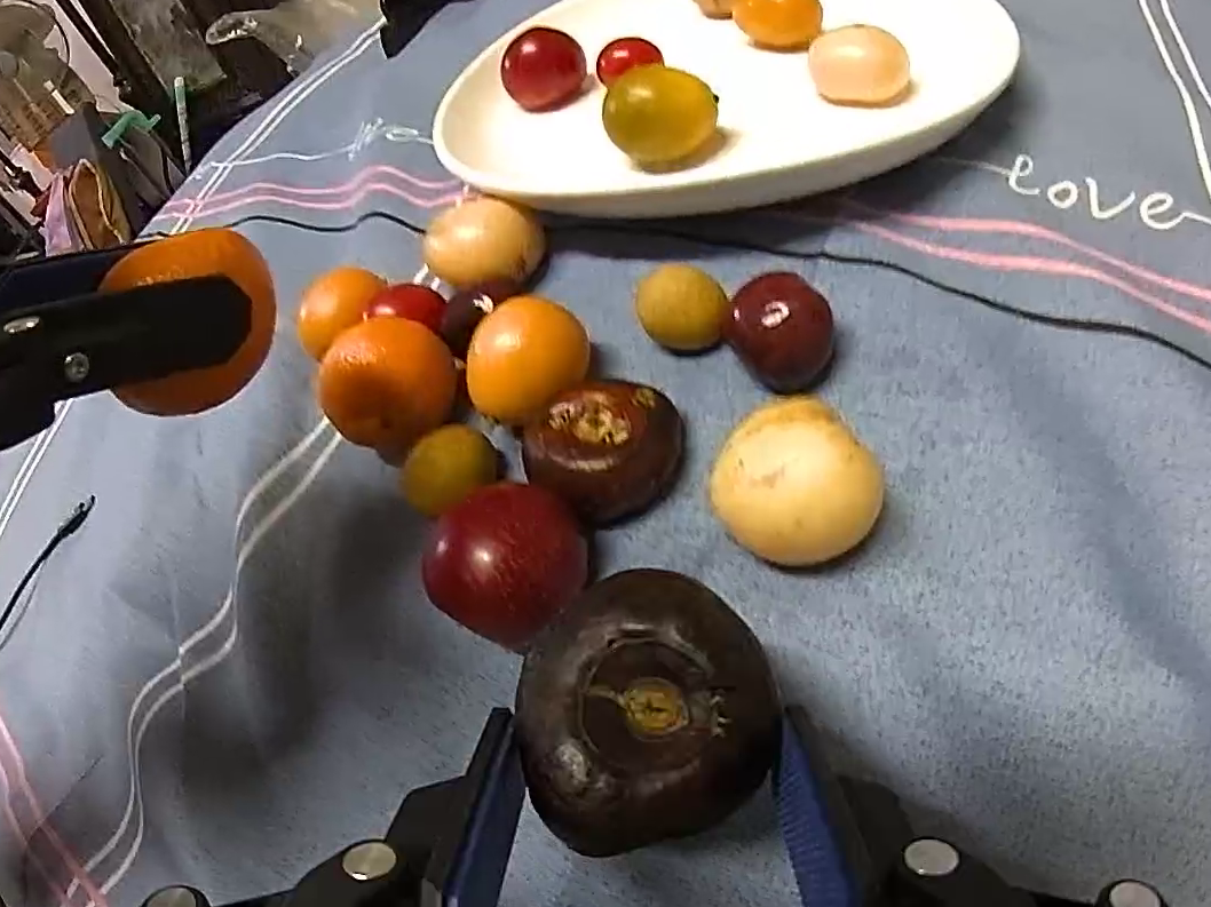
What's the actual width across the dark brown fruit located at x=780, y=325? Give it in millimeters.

~32 mm

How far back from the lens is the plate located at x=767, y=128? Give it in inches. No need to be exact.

~9 in

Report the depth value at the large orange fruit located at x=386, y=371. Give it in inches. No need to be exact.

~8 in

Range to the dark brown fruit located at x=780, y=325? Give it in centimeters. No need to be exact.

~17 cm

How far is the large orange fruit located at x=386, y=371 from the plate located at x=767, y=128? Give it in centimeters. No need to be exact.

~17 cm

